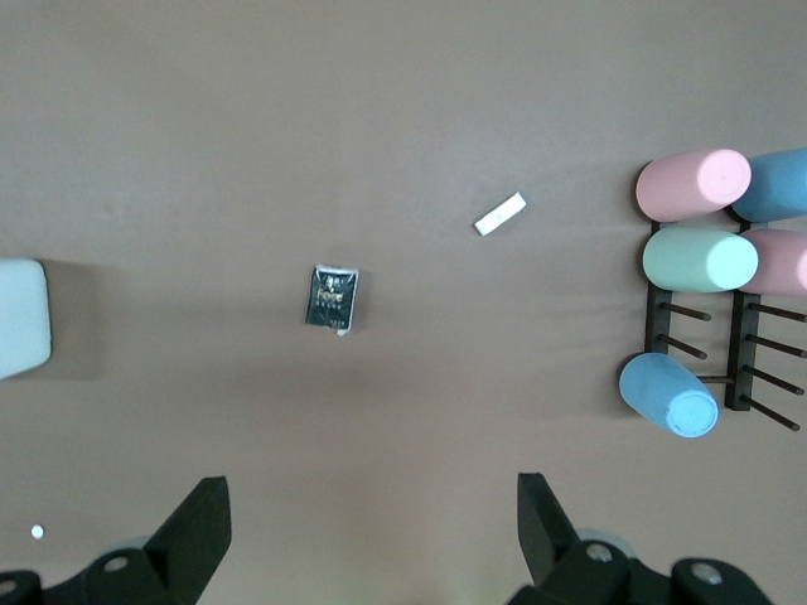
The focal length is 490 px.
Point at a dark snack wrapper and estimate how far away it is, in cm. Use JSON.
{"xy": [333, 299], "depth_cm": 59.9}
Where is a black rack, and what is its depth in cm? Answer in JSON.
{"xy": [740, 353], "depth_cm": 59.8}
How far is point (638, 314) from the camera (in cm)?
62.1
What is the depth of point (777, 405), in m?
0.628
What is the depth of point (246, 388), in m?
0.657
